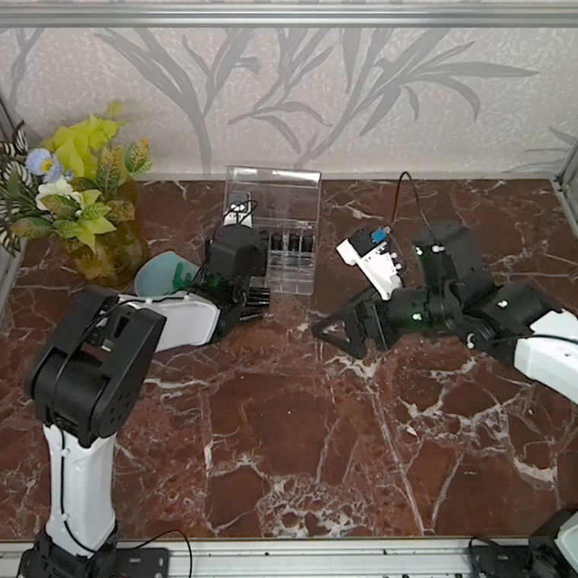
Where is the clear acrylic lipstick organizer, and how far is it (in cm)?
(289, 212), 117.2 cm
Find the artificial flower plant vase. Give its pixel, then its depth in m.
(75, 185), 0.905 m
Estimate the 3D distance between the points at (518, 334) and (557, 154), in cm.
82.8
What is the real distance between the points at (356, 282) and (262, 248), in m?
0.245
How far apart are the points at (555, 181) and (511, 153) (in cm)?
12.3
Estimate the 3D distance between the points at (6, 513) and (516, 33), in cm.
114.3
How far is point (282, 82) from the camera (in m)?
1.100
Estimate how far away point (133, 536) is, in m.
0.788
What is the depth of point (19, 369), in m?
0.949
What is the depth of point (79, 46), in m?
1.032
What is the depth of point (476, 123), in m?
1.179
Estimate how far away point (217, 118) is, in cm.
115.7
